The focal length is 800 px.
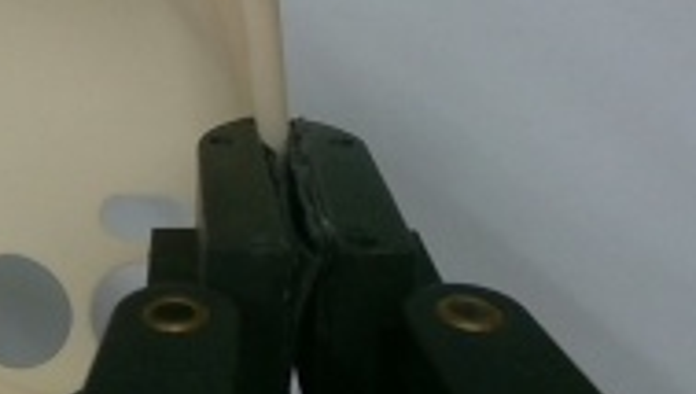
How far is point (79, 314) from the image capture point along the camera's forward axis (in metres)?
0.10

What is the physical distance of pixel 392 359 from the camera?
76 mm

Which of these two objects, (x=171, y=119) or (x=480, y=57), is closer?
(x=171, y=119)

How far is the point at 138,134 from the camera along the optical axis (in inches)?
3.74

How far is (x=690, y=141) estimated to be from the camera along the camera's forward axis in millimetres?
205

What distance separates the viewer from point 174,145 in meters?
0.10

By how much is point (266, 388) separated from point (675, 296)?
0.15 meters

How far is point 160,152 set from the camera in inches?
3.79

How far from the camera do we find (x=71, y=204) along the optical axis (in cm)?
9.7

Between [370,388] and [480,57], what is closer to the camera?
[370,388]

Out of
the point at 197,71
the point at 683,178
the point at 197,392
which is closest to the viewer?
the point at 197,392

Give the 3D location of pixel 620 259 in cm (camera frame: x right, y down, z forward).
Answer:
(6.0, 1.4, 19.5)

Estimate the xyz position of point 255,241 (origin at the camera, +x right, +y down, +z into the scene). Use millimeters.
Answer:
(-8, 4, 70)

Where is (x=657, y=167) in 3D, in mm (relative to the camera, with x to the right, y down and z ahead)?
(71, -7, 202)

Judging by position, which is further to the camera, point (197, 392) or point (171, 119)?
point (171, 119)

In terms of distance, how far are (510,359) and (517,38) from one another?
0.15m

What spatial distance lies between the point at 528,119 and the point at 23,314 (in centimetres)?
13.5

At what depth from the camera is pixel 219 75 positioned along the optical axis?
0.303 feet

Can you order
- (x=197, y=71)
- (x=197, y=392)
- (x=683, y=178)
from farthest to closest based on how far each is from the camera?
(x=683, y=178), (x=197, y=71), (x=197, y=392)

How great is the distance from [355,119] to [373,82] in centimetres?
1.1

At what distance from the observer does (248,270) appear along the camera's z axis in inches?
2.71

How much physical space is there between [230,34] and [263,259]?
0.107 ft
